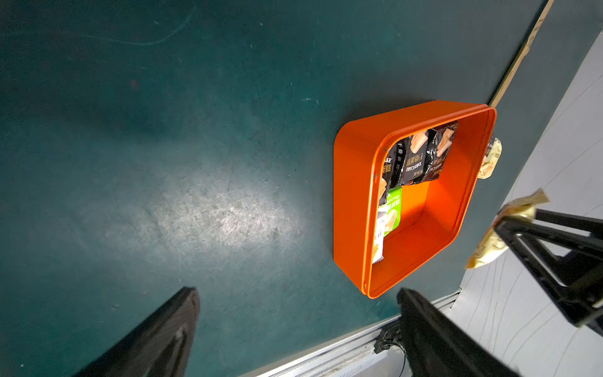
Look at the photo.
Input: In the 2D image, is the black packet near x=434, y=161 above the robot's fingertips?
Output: Yes.
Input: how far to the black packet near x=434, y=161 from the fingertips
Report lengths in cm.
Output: 23.4cm in a straight line.
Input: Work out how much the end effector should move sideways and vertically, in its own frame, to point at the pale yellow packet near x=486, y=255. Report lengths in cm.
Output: Move the gripper 17.9cm right and 6.0cm down.
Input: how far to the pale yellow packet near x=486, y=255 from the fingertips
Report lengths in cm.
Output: 20.8cm in a straight line.
